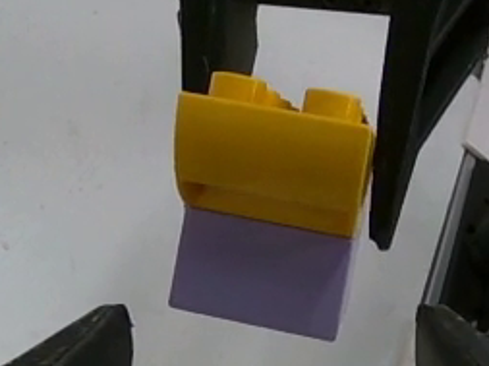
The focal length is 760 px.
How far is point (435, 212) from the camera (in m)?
0.595
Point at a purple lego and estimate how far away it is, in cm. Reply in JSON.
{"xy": [263, 275], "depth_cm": 13.5}
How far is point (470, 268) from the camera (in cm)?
57.0
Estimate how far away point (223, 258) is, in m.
0.135
